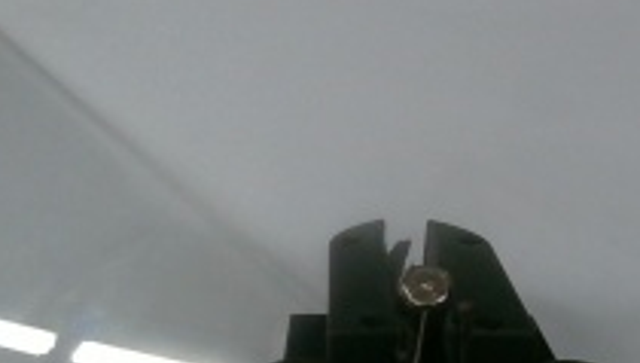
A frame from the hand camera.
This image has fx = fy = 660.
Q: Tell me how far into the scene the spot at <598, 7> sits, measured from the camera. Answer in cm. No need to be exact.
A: 22
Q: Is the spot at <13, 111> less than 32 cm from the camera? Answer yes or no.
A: Yes
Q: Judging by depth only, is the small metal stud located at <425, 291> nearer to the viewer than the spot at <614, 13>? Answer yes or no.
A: Yes
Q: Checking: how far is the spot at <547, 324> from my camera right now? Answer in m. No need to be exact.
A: 0.15
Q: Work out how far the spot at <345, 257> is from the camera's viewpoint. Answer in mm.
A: 94
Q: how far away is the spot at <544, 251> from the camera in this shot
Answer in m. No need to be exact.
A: 0.16
